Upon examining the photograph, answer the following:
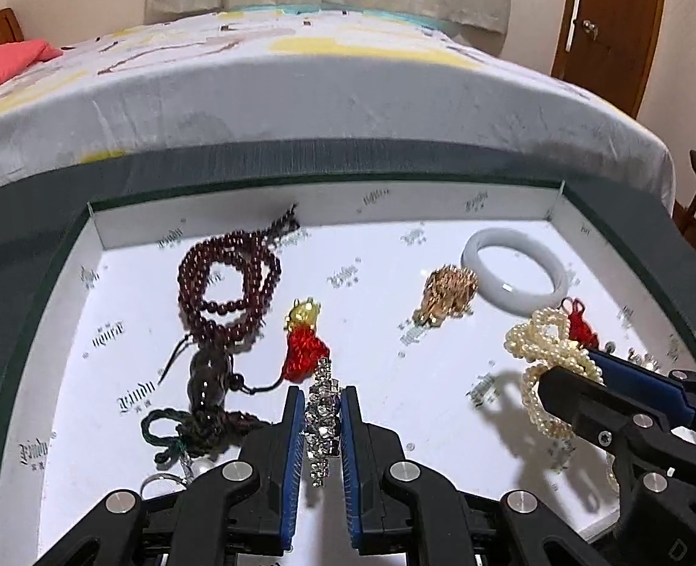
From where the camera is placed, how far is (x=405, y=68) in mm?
354

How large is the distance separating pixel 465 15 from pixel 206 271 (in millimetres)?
1825

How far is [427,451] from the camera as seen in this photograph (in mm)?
131

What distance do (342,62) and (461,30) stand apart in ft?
5.224

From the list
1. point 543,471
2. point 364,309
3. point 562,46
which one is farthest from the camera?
point 562,46

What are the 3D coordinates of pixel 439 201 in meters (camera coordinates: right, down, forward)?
(0.059, -0.053, 0.236)

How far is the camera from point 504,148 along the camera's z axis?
15.75 inches

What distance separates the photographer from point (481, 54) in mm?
605

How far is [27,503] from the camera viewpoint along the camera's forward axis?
0.083 meters

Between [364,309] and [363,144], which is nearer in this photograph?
[364,309]

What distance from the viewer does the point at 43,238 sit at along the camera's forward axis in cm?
22.2

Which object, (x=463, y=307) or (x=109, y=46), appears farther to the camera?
(x=109, y=46)

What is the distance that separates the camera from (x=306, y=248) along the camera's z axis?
21.2 centimetres

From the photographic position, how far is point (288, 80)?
34.8 cm

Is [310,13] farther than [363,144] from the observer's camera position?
Yes

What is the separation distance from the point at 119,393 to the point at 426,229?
195 mm

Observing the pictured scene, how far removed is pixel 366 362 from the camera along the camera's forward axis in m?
0.160

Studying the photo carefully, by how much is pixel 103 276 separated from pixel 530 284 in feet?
0.817

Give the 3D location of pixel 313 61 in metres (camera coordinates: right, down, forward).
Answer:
(-0.032, -0.230, 0.344)

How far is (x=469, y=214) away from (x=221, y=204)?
0.160 metres

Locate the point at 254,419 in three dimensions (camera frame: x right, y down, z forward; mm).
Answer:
(-34, 49, 128)

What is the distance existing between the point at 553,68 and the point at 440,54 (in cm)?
178.2

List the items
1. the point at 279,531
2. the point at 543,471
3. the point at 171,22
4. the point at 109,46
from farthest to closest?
the point at 171,22
the point at 109,46
the point at 543,471
the point at 279,531
